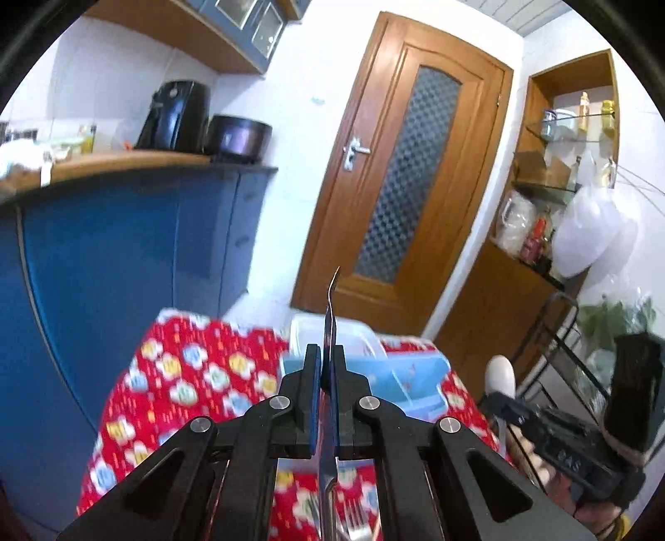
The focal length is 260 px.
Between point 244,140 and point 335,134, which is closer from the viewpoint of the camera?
point 244,140

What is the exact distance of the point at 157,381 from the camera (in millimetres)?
276

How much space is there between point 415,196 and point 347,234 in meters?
0.432

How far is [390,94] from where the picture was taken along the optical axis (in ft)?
3.383

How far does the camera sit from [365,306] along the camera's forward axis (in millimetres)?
1537

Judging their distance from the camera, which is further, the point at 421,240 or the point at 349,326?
the point at 421,240

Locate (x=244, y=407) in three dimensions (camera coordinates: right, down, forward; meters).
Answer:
(-0.109, 0.158, 0.295)

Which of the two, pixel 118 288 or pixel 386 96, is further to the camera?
pixel 386 96

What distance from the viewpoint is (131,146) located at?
605mm

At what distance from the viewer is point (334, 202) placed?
1300 mm

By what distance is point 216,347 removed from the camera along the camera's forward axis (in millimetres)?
366

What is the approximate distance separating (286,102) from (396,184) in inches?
29.44

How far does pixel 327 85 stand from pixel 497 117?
0.980 meters

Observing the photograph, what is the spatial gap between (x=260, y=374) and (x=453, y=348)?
3.837ft

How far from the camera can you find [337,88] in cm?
106.1

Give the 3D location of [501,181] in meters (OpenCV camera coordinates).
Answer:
(0.968, -0.577, 1.101)

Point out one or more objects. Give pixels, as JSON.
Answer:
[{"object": "metal spoon", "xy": [331, 316]}]

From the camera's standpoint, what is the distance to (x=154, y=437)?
0.206 meters
